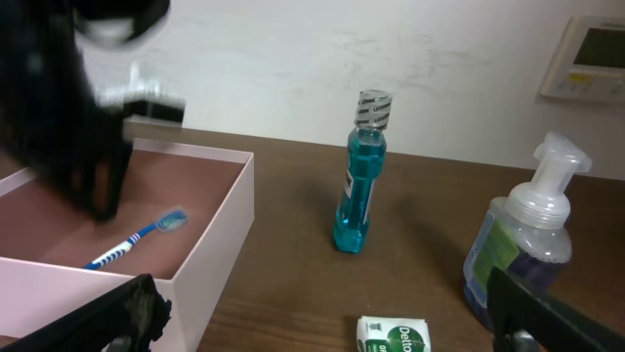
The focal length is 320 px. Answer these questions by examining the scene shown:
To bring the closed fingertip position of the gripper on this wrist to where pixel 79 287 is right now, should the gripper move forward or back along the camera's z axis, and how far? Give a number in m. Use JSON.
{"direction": "forward", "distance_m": 0.105}

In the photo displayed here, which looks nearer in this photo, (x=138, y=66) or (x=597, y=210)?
(x=597, y=210)

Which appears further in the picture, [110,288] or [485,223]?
[485,223]

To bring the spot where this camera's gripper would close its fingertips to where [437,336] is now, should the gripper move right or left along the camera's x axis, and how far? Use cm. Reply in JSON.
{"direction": "right", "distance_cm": 11.2}

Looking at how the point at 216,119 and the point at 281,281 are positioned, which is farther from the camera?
the point at 216,119

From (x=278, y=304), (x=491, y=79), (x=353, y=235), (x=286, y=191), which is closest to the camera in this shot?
(x=278, y=304)

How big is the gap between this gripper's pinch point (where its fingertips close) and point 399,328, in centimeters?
18.7

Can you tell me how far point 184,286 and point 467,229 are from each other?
1.191 feet

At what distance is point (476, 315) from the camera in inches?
11.70

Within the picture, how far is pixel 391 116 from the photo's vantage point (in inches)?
23.29

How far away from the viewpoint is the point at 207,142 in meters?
0.594

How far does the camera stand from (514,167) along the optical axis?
61.3 cm

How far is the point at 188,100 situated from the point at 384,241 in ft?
1.512

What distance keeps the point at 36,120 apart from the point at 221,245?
0.161 meters

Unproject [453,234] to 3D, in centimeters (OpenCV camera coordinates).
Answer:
(18.7, 7.7, 41.0)

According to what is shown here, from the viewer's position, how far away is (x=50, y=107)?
0.721ft

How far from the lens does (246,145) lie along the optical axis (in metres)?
0.599

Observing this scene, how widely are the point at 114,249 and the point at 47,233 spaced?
75 millimetres

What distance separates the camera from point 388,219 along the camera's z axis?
0.426 m

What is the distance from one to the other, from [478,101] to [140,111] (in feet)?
1.760

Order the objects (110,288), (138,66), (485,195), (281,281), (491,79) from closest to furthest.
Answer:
(110,288), (281,281), (485,195), (491,79), (138,66)

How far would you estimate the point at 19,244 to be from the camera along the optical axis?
292 millimetres

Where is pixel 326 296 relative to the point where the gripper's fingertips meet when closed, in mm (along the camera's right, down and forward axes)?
(17, 82, 210)

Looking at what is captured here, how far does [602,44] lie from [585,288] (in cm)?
39.5

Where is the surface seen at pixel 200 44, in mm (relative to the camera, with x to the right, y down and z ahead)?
(-195, -233, 565)

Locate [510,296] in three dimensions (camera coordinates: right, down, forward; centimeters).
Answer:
(4.9, 3.0, 7.7)

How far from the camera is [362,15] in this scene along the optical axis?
0.517 metres
